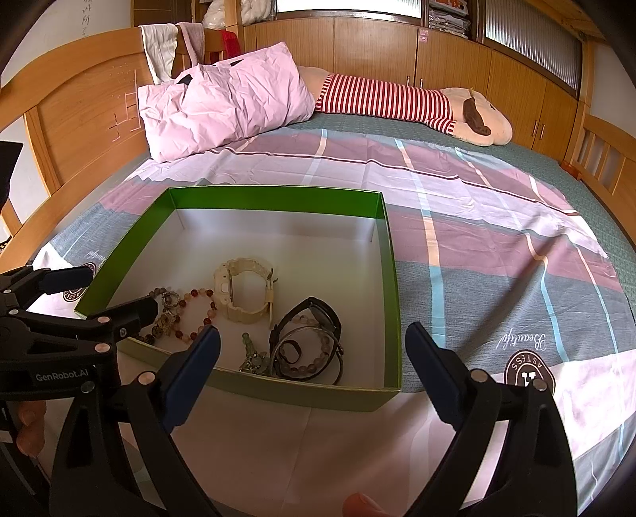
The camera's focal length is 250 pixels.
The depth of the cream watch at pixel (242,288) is 249 millimeters.
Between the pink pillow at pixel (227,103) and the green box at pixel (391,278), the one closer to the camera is the green box.
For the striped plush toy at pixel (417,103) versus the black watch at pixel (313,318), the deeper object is the striped plush toy.
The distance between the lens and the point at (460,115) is 669 millimeters.
